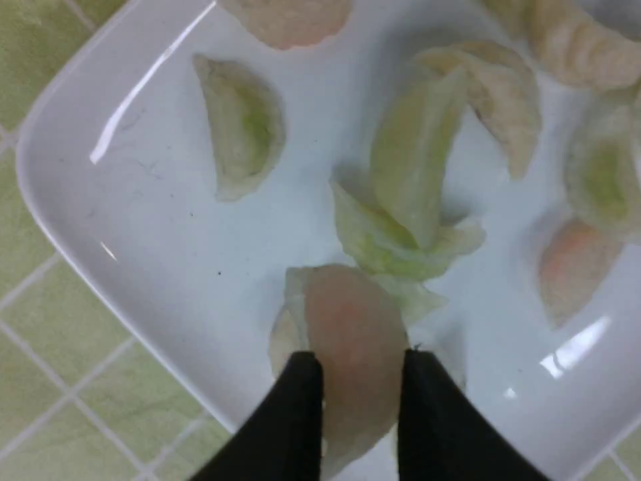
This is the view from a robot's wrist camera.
Let me know the depth of the point at (529, 139).
A. 9.4 centimetres
B. 14.3 centimetres
C. 6.2 centimetres
D. 21.7 centimetres
D. 21.7 centimetres
Which has the lower depth value, the point at (278, 147) or the point at (565, 375)?
A. the point at (278, 147)
B. the point at (565, 375)
A. the point at (278, 147)
What depth would a depth sensor at the camera report for the point at (290, 136)?
A. 41.3 centimetres
B. 10.6 centimetres
C. 21.0 centimetres
C. 21.0 centimetres
How far is the point at (291, 67) from where the picture was taken?
A. 6.1 centimetres
B. 9.1 centimetres
C. 13.7 centimetres
D. 20.5 centimetres
D. 20.5 centimetres
Under 9 centimetres from the camera, the point at (386, 158)?
A. Yes
B. No
B. No
